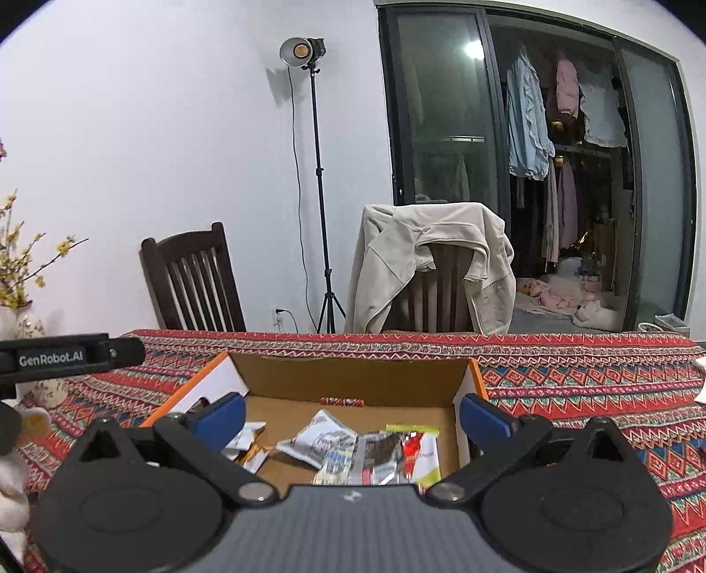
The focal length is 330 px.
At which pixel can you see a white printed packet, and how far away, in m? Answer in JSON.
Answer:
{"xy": [320, 439], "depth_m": 0.315}

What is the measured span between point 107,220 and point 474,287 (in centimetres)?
112.0

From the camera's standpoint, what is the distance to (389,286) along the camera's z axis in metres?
1.088

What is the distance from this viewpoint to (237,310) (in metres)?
1.184

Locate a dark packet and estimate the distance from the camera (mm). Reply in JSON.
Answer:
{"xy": [375, 454], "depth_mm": 239}

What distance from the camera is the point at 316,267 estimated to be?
71.17 inches

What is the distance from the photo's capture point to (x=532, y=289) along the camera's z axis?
2.908 metres

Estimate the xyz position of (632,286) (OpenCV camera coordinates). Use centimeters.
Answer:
(193.7, -22.0, 166.1)

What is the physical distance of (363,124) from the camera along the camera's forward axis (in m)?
1.587

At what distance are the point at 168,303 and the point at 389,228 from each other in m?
0.738

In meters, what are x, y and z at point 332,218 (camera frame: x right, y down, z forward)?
(-0.115, -0.543, 1.732)

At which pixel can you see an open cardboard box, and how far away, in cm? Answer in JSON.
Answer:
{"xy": [353, 375], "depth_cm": 40.3}

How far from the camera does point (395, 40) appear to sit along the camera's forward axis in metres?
1.426

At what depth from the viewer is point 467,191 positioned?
1787 millimetres

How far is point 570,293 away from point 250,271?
2.956 m

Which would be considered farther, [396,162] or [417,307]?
[396,162]

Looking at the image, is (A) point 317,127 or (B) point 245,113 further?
(A) point 317,127

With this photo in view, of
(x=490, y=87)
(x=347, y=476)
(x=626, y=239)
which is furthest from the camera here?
(x=626, y=239)

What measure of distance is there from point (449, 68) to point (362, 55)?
0.534 meters

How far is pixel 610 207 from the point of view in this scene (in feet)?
8.929
